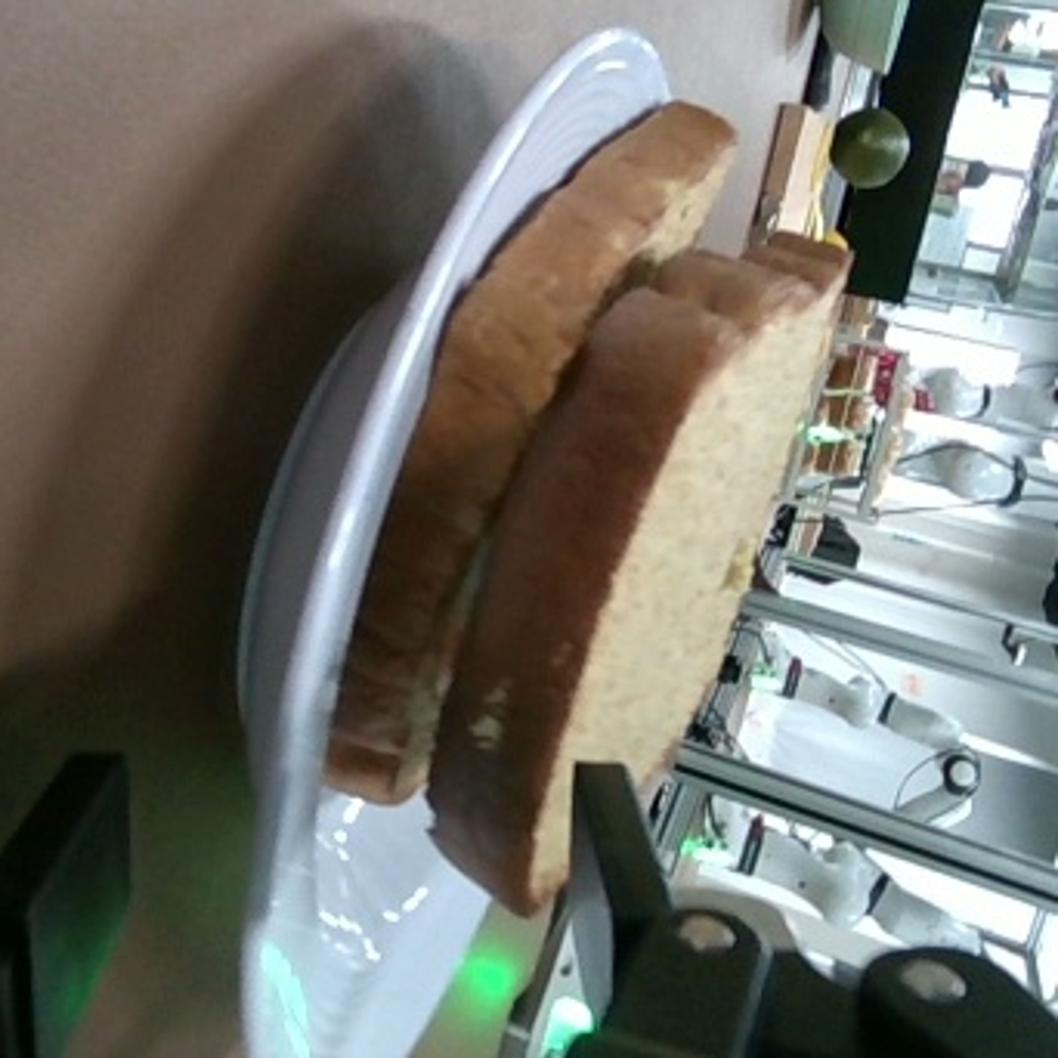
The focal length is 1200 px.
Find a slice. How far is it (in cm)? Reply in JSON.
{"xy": [651, 468], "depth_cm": 16.5}
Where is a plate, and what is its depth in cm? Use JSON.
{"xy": [363, 917], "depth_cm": 24.5}
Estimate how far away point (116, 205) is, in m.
0.146
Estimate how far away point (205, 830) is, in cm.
21.5
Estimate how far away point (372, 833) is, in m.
0.253
